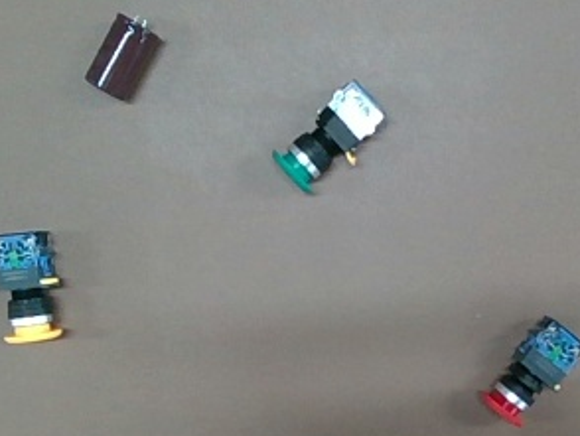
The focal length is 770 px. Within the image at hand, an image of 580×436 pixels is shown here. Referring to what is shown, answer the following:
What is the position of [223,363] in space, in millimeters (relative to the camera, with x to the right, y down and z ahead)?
(-49, 110, 572)

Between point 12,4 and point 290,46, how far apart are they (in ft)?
0.644

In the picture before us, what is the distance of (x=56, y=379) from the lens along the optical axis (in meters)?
0.586

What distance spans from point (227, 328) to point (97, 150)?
158 millimetres

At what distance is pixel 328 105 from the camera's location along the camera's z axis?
0.531 meters

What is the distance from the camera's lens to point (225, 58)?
559 mm

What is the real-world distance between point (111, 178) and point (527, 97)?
304mm

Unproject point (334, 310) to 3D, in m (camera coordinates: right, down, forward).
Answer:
(0.033, 0.069, 0.562)

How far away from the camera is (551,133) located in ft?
1.768

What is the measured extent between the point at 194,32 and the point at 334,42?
3.87 inches

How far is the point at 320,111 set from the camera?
1.758 feet

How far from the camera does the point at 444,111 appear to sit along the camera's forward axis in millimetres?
546

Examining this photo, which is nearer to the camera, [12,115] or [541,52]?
[541,52]

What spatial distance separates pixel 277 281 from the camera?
0.565 meters

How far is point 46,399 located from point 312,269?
0.227 metres

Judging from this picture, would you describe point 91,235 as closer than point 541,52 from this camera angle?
No

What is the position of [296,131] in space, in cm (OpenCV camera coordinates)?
(0.6, -6.1, 55.7)

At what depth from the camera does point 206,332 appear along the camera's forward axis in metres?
0.572

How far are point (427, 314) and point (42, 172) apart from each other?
0.977 feet

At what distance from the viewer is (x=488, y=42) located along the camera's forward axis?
1.773ft
